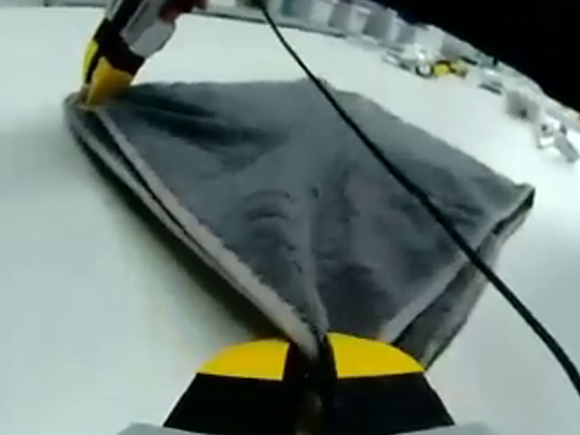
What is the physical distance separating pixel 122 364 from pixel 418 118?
0.544 metres

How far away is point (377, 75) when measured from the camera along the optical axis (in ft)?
2.693

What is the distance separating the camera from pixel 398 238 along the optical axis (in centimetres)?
20.5

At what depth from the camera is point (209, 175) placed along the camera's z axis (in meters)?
0.204

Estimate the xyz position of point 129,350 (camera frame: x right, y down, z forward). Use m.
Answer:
(-0.058, 0.050, 0.124)

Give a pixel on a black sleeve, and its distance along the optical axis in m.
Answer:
[566,11], 0.163 m

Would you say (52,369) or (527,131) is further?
(527,131)

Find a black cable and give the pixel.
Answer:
(443, 223)

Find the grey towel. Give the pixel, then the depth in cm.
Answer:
(298,189), 22.2 cm

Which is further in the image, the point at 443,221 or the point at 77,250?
the point at 443,221

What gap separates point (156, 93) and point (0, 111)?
139 mm

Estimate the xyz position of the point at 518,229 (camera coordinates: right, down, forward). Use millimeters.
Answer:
(203, 16, 296)

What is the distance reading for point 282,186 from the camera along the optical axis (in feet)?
0.715

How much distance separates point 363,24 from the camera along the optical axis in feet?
10.877

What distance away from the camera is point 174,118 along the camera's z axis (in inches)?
10.01

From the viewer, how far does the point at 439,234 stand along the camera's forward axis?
8.76 inches

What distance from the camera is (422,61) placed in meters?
1.089

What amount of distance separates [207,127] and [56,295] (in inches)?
6.23

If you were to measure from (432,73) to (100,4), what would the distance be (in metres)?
1.993

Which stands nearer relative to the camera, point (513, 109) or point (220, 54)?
point (220, 54)
